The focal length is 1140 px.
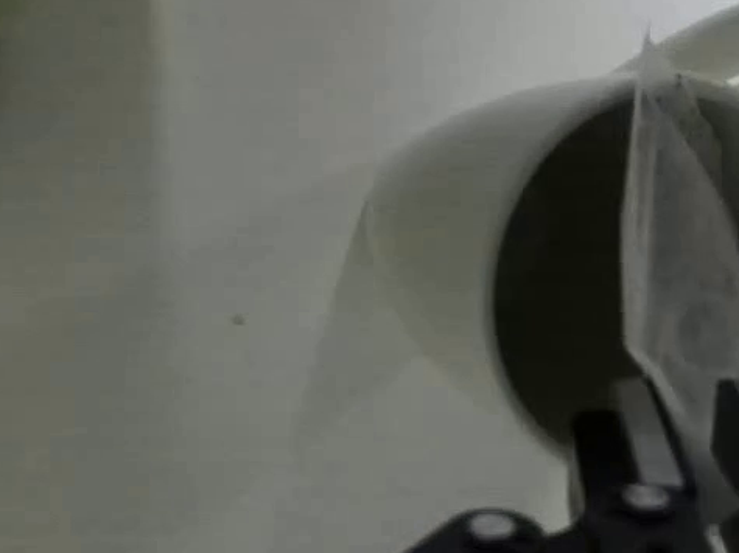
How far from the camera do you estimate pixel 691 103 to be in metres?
0.179

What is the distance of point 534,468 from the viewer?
12.09 inches

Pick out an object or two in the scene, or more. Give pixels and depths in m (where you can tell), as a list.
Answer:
- white mug (444, 232)
- pale tea bag (685, 263): 0.172 m

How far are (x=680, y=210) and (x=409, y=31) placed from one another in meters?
0.123

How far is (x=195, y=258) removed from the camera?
10.70 inches

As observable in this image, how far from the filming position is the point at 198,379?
276 millimetres

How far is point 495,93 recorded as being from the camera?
28.7 centimetres

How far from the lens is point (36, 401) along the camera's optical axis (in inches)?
10.50

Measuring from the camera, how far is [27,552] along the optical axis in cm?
27.1

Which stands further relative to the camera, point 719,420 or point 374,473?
point 374,473

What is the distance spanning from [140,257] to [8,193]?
31mm

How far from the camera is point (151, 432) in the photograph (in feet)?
0.903

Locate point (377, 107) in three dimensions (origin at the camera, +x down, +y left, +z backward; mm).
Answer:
(-41, -2, -279)

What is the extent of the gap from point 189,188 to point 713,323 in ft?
0.452

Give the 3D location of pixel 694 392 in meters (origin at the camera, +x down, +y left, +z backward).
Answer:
(0.017, -0.049, -0.166)

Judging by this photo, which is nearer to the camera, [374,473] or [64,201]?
[64,201]

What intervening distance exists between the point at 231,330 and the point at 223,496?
4.2cm

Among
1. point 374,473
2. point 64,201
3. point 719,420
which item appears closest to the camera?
point 719,420
